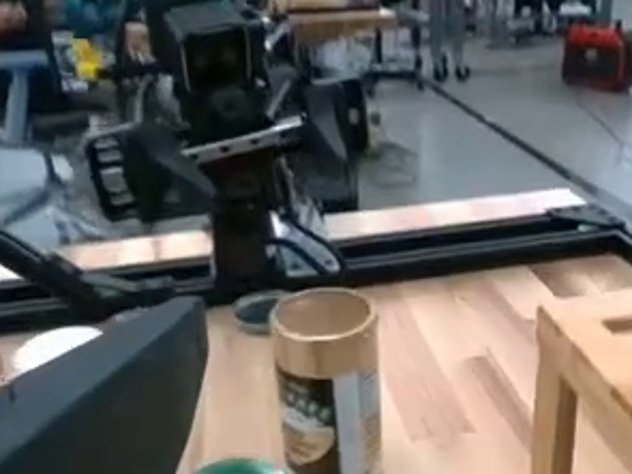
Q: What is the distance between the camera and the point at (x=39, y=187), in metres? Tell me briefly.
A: Looks like 3.00 meters.
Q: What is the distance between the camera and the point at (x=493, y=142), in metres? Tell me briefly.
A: Looks like 3.49 meters.
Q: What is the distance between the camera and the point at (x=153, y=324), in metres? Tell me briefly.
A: Looks like 0.10 meters.
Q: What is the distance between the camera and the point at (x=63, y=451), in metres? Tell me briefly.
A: Looks like 0.07 meters.
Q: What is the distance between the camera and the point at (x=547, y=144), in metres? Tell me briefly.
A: Looks like 3.40 meters.
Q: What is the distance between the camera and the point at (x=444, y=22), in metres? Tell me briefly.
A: Looks like 4.71 meters.
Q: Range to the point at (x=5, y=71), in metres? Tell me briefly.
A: About 2.30 meters.
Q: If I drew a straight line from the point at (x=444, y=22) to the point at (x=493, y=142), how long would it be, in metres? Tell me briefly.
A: It comes to 1.58 meters.
